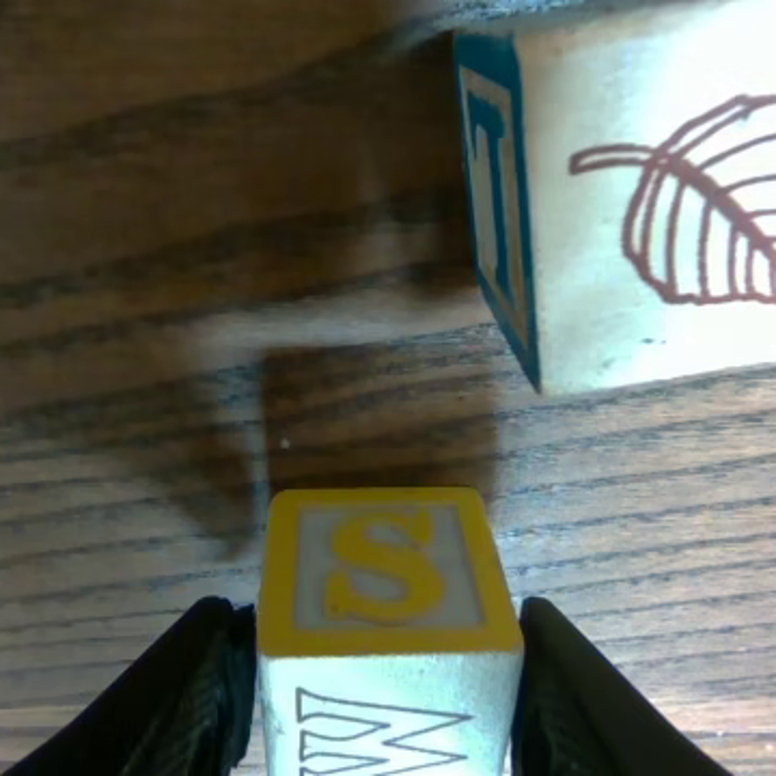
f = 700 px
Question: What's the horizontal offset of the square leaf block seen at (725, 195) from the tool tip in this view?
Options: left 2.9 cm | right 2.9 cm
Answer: right 2.9 cm

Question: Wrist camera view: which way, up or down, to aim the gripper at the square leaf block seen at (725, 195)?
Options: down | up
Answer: up

